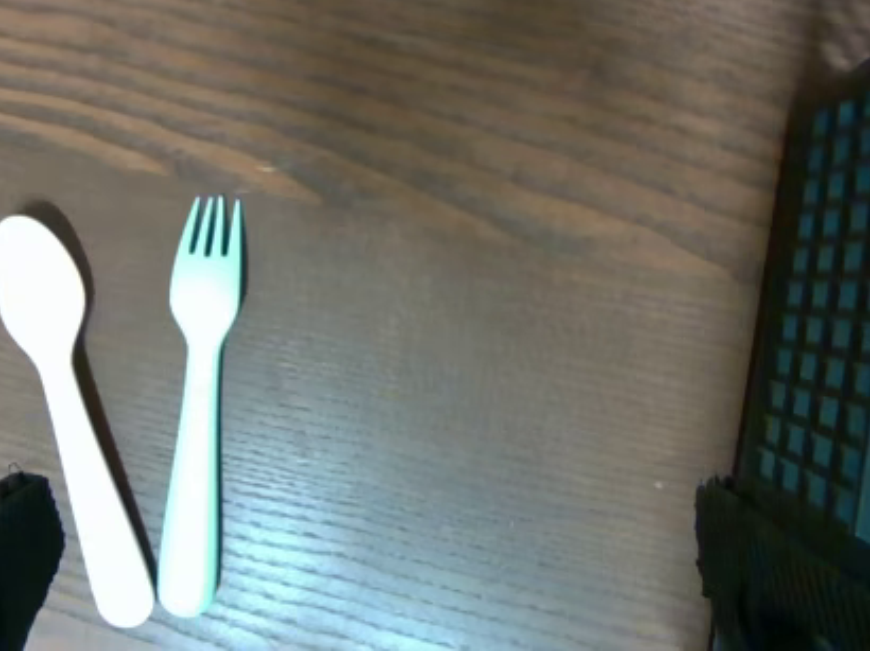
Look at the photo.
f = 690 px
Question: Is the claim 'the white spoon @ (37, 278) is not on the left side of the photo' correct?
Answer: no

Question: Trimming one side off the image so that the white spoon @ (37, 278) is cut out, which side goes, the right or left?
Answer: left

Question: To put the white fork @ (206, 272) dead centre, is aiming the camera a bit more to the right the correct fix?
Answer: no

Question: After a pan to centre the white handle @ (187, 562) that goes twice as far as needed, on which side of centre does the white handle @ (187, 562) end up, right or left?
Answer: right

